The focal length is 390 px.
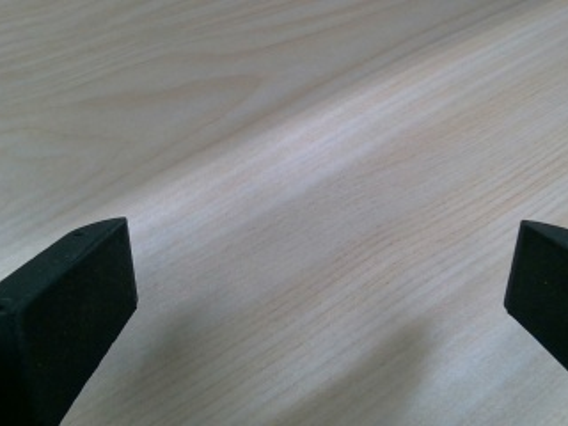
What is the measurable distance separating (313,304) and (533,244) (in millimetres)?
85

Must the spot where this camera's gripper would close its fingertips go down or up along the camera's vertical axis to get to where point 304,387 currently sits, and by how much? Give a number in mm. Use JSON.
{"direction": "down", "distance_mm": 57}

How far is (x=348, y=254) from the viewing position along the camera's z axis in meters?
0.164

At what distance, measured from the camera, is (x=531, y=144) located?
200 mm

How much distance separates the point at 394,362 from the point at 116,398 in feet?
0.336

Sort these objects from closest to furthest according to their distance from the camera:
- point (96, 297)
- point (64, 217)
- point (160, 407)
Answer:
point (96, 297), point (160, 407), point (64, 217)

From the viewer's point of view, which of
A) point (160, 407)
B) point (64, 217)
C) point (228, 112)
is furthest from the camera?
point (228, 112)

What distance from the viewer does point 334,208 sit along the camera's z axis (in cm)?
17.2

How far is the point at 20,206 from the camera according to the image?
0.156 metres

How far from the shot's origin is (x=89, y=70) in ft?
0.614

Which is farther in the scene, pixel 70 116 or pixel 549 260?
pixel 70 116

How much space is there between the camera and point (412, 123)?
0.644 ft

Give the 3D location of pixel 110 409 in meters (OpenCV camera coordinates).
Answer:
(-0.059, 0.067, 0.131)

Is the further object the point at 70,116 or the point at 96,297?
the point at 70,116

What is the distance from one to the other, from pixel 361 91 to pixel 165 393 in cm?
16.5

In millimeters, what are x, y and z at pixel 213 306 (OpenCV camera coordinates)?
(-27, 36, 149)

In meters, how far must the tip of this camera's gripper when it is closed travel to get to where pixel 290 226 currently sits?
0.053

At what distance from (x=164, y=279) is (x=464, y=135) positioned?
0.161 metres

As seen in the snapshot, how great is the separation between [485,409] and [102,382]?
0.466ft

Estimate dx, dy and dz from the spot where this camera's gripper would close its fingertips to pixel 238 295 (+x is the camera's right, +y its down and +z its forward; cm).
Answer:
(-2.7, 2.5, 3.8)

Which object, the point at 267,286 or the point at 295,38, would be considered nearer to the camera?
the point at 267,286

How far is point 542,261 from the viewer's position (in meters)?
0.087

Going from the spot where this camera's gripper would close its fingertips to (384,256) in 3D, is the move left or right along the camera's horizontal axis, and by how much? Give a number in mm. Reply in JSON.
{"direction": "right", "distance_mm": 33}

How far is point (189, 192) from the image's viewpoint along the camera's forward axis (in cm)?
16.7

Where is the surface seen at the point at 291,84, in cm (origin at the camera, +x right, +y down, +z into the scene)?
(0.4, -6.6, 19.8)

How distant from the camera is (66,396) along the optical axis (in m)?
0.070

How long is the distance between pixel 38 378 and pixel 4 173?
13.3 centimetres
